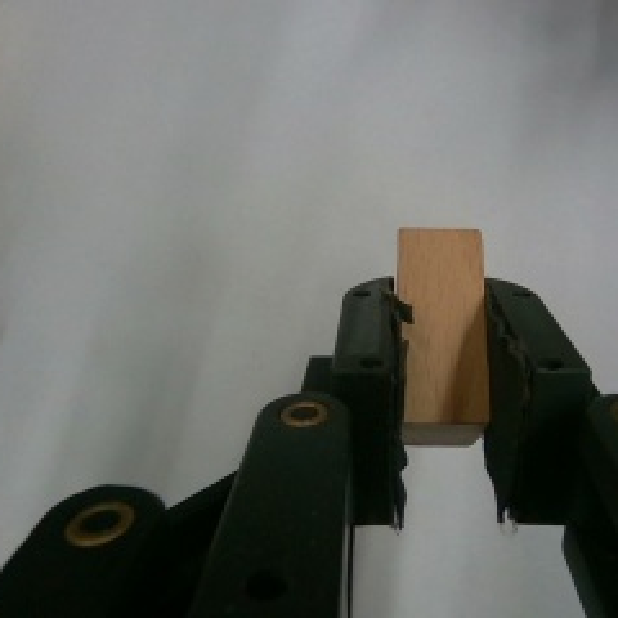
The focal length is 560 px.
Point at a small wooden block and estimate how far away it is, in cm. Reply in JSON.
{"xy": [439, 320], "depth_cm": 8.5}
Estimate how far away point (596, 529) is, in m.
0.068
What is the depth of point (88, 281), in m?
0.186
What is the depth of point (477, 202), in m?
0.199
